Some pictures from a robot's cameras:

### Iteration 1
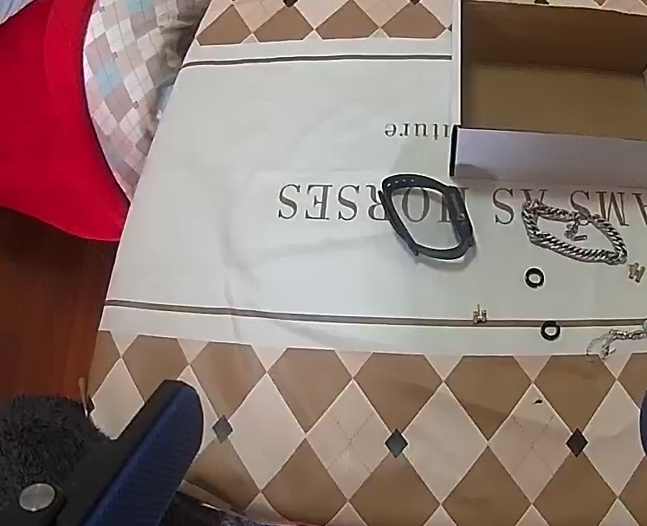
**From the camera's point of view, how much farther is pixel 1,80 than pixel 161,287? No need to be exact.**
I'd say 94 mm.

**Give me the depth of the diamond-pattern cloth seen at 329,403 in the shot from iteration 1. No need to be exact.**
Estimated at 354 mm.


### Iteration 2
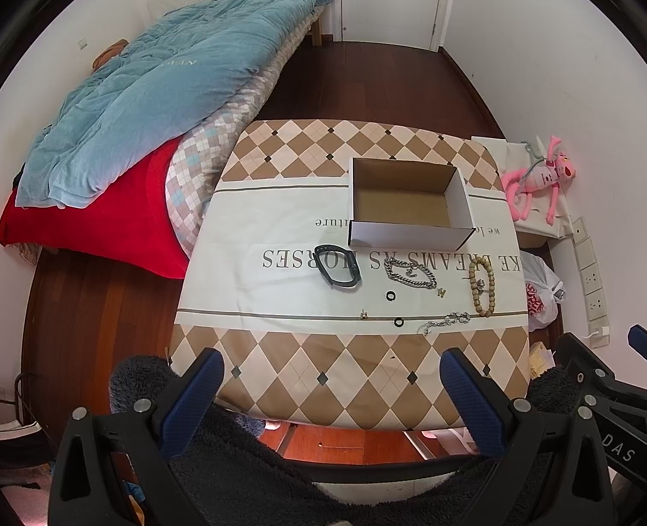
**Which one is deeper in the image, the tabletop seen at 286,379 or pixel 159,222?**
The farther one is pixel 159,222.

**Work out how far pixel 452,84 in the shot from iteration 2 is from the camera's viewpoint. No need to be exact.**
Somewhere near 1380 mm.

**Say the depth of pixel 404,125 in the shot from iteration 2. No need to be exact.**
About 1170 mm from the camera.

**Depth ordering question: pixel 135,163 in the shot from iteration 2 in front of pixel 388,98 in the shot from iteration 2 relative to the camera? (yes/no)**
yes

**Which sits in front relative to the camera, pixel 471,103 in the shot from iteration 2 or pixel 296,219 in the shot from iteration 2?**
That's pixel 296,219 in the shot from iteration 2.

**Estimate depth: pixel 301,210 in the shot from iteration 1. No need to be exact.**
The depth is 402 mm.

